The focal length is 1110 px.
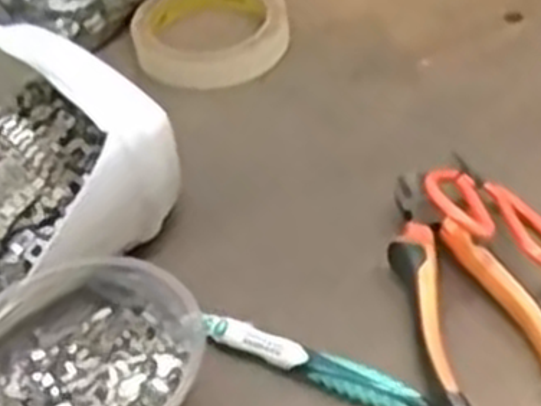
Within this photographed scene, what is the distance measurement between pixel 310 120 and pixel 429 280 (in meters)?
0.161

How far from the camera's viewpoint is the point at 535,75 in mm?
667

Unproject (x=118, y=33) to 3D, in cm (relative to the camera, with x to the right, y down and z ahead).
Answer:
(-9.8, -11.0, 72.4)

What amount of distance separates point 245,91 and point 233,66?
0.063 ft

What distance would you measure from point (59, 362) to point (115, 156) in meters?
0.099

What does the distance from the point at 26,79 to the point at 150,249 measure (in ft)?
0.424

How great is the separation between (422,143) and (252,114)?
105 mm

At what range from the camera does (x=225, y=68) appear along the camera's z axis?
691 mm

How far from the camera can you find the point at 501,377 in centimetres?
51.9

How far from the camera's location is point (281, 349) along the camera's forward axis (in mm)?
529

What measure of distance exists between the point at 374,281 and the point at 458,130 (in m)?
0.119

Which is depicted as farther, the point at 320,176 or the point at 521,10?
the point at 521,10

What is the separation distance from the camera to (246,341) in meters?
0.536

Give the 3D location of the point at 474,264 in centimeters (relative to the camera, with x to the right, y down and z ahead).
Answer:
(10.1, 3.1, 54.6)

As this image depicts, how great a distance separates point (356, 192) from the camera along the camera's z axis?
2.047ft

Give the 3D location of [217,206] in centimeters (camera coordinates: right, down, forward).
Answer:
(-2.9, 0.2, 62.0)

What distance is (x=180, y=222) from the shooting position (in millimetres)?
605

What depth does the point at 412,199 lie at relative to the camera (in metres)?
0.589

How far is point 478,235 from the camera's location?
542 mm
